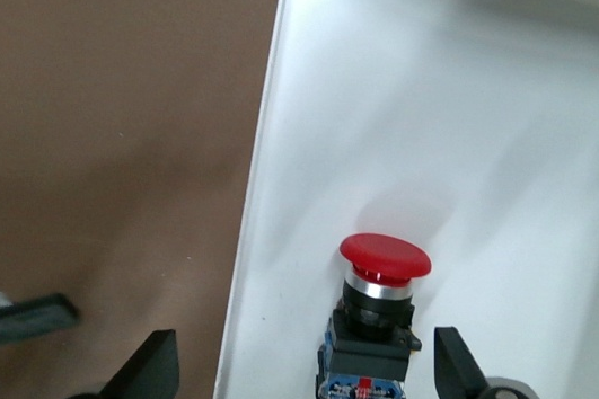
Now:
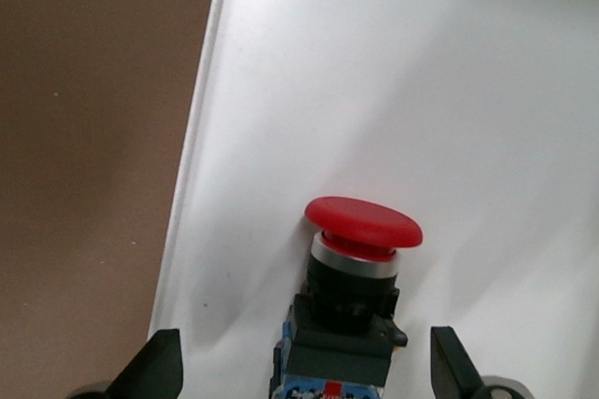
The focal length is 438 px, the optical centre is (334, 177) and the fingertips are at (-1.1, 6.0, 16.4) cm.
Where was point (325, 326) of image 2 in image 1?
[358, 336]
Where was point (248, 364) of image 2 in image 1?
[298, 364]
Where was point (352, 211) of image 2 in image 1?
[376, 249]
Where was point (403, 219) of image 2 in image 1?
[416, 252]
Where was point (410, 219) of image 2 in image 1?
[421, 251]
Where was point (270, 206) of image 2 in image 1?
[312, 241]
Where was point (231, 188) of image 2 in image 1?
[284, 231]
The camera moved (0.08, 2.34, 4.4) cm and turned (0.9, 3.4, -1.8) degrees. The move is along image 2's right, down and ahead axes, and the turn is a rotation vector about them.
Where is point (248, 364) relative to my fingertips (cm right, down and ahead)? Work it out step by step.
Same point in image 1: (298, 364)
Lens distortion: small, but there's too little parallax to triangulate reliably
Depth by eye ≈ 17.2 cm
Right of the camera = (x - centre x) × depth / focal length = (248 - 334) × 17.2 / 438 = -3.4 cm
Down from the camera = (y - centre y) × depth / focal length = (364 - 177) × 17.2 / 438 = 7.3 cm
From the fingertips = (right, down, depth) - fingertips = (-3.4, 7.3, 17.2) - (-1.1, 6.0, 16.4) = (-2.3, 1.3, 0.8) cm
Would closing now pinch that exact spot? maybe
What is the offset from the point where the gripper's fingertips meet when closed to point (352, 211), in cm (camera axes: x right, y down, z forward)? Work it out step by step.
Same point in image 1: (376, 249)
Lens distortion: small
With the camera's turn undone = (376, 249) rotated by (-0.9, -3.4, 1.8) degrees = (348, 257)
Parallax in y = 257 - 211 = 46 px
Pixels from centre = 257 - 177 = 80 px
Depth = (focal length × move down - pixels from centre × move ahead) / parallax = (438 × 2.34 - 80 × 4.4) / 46 = (1024.92 - 352) / 46 = 672.92 / 46 = 14.6 cm
Right of the camera = (x - centre x) × depth / focal length = (352 - 334) × 14.6 / 438 = 0.6 cm
Down from the camera = (y - centre y) × depth / focal length = (211 - 177) × 14.6 / 438 = 1.1 cm
From the fingertips = (right, down, depth) - fingertips = (0.6, 1.1, 14.6) - (-1.1, 6.0, 16.4) = (1.7, -4.9, -1.8) cm
Would closing now pinch that exact spot? no
